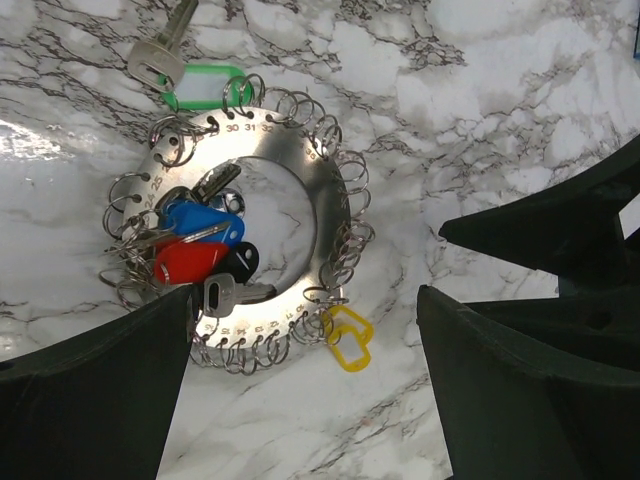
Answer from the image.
Which sideways nudge to the yellow tag at (343, 334) is the risky one with the blue tag at (190, 217) nearby, left or right from the camera's view? left
Which half of the photo should I crop off to keep the green-tagged key at (198, 90), right or left? right
In a horizontally flipped copy of this photo, which side of the red tag at (181, 262) would the yellow tag at (343, 334) be on: left or right? left
Which side of the photo is the green-tagged key at (198, 90) not on, right or left? right
